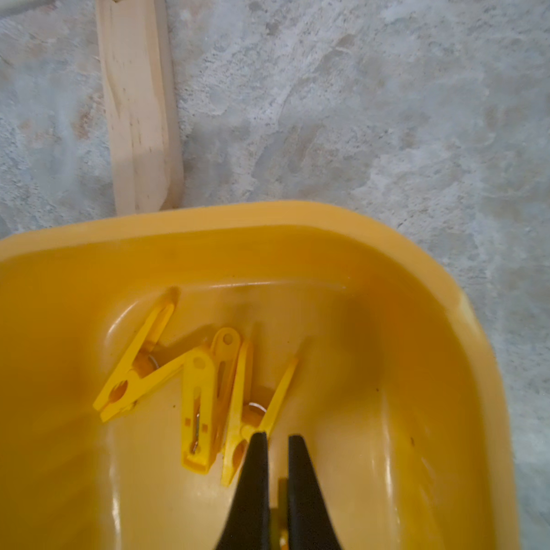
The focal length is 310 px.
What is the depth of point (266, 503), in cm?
6.7
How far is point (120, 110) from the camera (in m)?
0.14
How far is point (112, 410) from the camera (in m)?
0.14
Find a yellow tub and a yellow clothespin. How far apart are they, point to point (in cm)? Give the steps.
Yellow tub: at (19, 474), depth ~ 11.6 cm
Yellow clothespin: at (251, 417), depth ~ 13.1 cm
Offset in the image plane ~ 8.7 cm
Depth offset = 13.1 - 11.6 = 1.5 cm
Total distance = sqrt(offset in the image plane**2 + depth offset**2) = sqrt(8.7**2 + 1.5**2) = 8.8 cm
